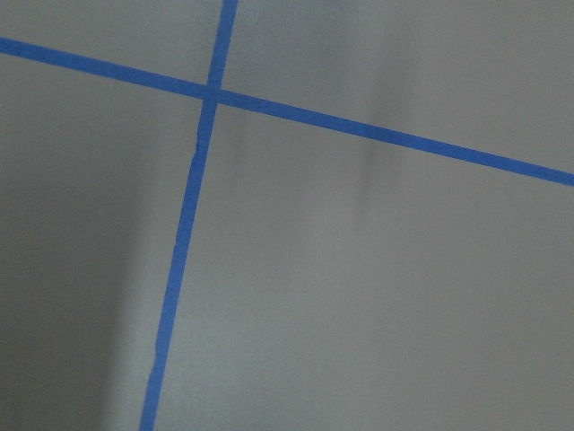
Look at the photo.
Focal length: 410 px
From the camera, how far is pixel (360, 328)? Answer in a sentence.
Its depth is about 32.4 centimetres.
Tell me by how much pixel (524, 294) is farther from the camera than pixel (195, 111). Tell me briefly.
Roughly 5.3 centimetres.
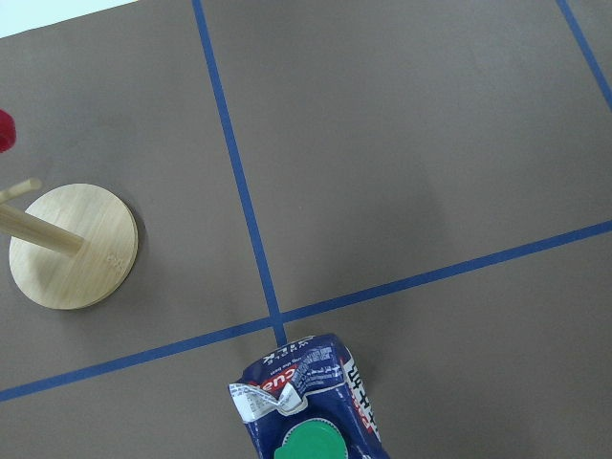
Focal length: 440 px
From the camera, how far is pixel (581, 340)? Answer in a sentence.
Its depth is about 41.4 centimetres.
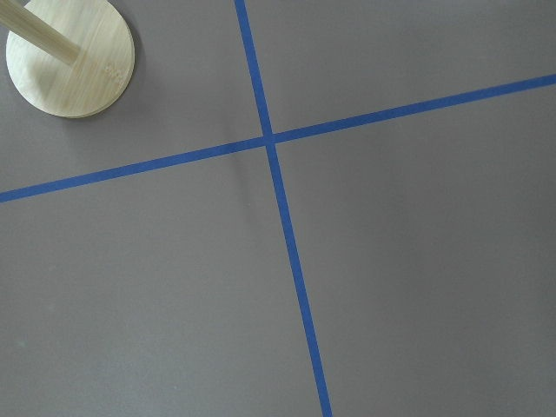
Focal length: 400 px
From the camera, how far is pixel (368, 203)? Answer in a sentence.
Its depth is about 41.9 centimetres.
